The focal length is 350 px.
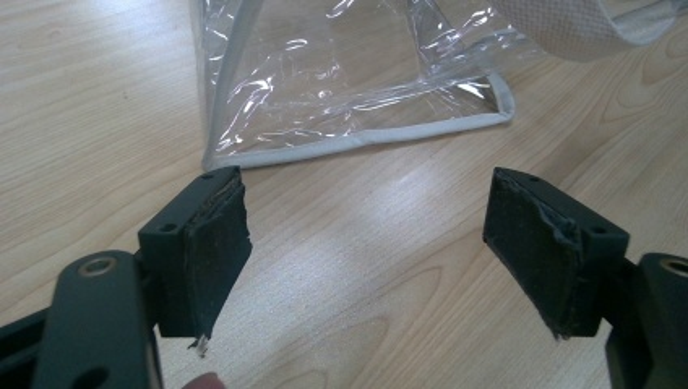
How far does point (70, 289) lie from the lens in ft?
0.206

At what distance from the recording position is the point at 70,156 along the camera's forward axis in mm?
200

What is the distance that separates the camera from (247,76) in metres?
0.245

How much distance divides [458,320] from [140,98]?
0.233 metres

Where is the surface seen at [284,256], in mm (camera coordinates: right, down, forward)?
(-30, 32, 179)

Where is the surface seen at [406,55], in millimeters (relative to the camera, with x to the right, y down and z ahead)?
(49, -108, 274)

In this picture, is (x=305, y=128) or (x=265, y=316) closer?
(x=265, y=316)

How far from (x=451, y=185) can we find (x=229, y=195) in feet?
0.492

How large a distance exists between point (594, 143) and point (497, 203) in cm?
19.0

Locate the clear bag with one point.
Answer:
(341, 73)

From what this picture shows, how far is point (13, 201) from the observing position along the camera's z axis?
183 millimetres

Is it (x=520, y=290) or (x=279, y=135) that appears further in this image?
(x=279, y=135)

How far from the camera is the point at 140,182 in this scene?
0.195 metres

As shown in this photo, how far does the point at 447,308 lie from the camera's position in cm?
17.1

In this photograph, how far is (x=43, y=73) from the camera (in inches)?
9.20

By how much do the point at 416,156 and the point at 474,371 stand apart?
0.403 ft

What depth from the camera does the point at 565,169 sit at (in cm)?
22.5

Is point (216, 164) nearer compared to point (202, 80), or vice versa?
point (216, 164)
